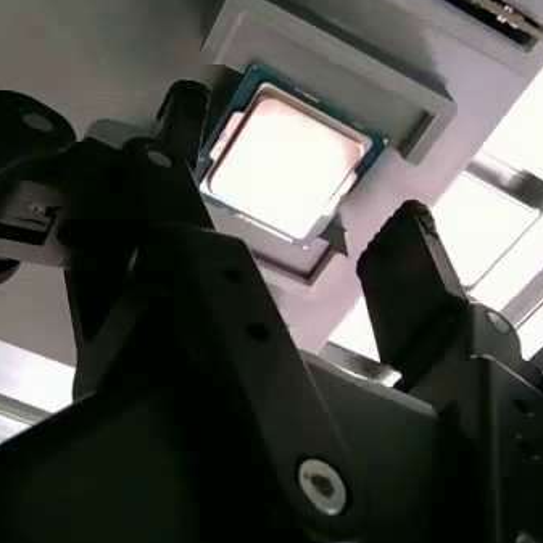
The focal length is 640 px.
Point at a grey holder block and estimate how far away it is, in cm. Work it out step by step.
Position in the image: (400, 105)
Edge pixels: (216, 18), (443, 130)
Apparent size = √((443 - 216)² + (130 - 18)²) = 253 px
True size ≈ 5.8 cm
Distance from the camera = focal length · true size / apparent size = 640 · 5.8 / 253 = 14.7 cm
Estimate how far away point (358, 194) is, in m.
0.17
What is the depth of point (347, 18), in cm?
14.6
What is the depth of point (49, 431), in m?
0.07
